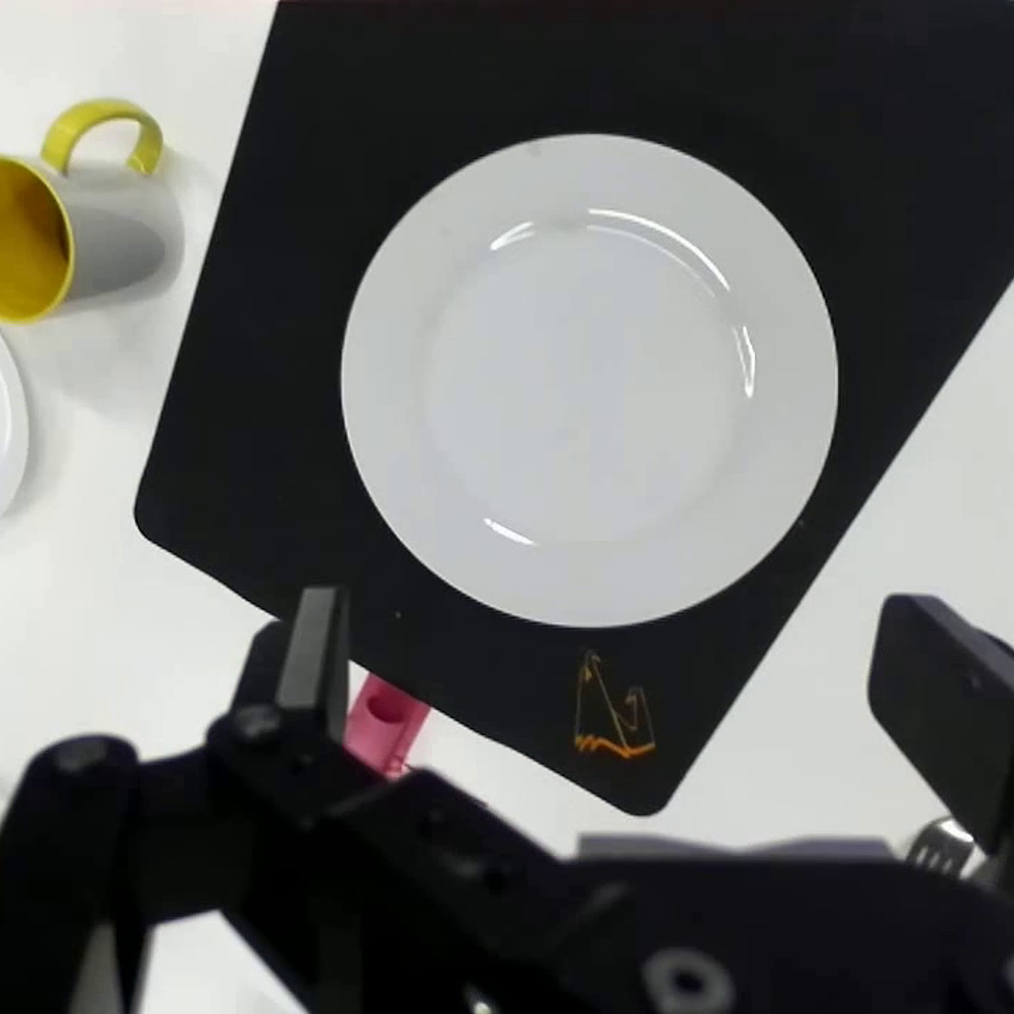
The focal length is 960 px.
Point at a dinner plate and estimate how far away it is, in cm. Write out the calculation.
Location: (587, 380)
Edge pixels: (341, 381), (837, 381)
Span in pixels = 837 - 341 = 496 px
Physical span ≈ 24.1 cm
Distance = focal length * physical span / span in pixels = 960 * 24.1 / 496 = 46.6 cm
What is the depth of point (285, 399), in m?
0.556
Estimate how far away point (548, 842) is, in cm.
58.1
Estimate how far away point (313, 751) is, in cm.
11.0
